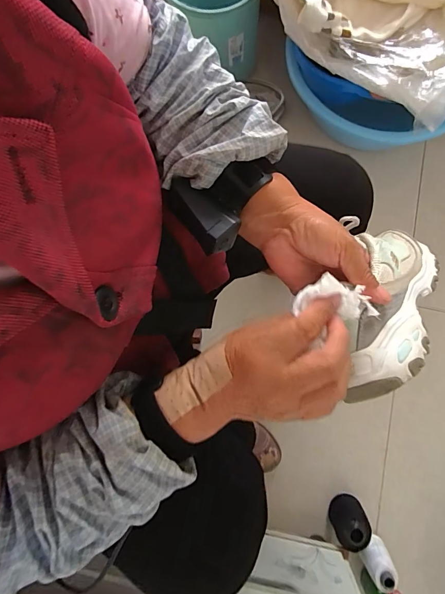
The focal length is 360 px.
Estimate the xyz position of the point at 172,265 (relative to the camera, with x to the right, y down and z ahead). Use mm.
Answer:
(-45, -35, 356)

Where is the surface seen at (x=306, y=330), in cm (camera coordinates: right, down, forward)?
(6.6, 2.2, 27.5)

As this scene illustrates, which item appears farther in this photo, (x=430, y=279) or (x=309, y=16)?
(x=309, y=16)

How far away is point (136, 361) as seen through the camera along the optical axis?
0.38 meters

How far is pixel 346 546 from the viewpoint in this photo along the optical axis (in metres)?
0.77

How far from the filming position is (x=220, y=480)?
1.609ft

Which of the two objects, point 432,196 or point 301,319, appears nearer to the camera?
point 301,319

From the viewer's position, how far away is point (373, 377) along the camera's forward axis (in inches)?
11.89

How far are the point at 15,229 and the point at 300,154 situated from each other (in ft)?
1.27

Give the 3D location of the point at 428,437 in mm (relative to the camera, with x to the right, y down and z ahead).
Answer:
(475, 307, 844)

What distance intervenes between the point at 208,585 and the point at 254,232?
391mm

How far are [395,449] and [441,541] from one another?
21.2 cm

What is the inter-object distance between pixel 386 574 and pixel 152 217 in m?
0.81

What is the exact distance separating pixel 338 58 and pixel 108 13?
1.791 feet

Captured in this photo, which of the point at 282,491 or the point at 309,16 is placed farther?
the point at 282,491

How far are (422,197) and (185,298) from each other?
31.78 inches

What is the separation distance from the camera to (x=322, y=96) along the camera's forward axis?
0.73 metres

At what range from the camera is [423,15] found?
572 millimetres

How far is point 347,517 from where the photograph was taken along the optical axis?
2.567 ft

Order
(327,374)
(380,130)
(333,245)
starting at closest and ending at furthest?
(327,374) → (333,245) → (380,130)

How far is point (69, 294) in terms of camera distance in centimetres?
22.8

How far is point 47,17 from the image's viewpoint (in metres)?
0.17

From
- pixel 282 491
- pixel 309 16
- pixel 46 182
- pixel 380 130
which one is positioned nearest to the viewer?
pixel 46 182
